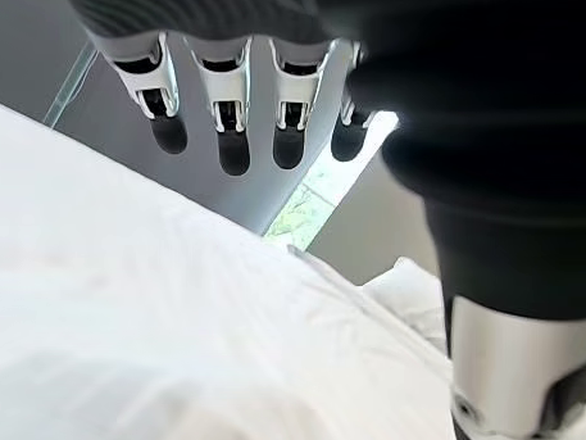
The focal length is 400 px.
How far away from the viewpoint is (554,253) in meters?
0.063

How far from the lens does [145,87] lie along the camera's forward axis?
0.153 metres

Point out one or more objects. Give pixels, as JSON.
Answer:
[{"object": "white duvet", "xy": [64, 339]}]

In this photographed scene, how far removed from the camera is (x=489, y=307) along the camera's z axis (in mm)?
75

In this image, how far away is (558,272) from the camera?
2.53 inches

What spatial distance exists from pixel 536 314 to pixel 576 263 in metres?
0.012

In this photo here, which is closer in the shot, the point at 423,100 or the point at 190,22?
the point at 423,100

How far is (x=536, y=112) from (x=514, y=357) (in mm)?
50

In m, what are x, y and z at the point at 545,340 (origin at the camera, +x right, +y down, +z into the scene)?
(0.047, 0.022, 0.073)

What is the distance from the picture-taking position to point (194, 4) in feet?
0.246

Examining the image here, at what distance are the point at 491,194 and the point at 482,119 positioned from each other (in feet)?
0.036

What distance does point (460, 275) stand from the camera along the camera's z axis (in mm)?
74

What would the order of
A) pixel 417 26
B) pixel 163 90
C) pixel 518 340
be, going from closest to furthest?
pixel 417 26, pixel 518 340, pixel 163 90

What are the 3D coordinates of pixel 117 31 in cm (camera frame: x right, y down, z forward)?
(-3.8, -4.0, 8.9)

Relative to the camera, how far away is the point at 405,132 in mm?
66

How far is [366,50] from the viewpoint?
0.063 m

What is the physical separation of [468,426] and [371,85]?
0.089 metres

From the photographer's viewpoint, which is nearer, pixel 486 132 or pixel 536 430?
pixel 486 132
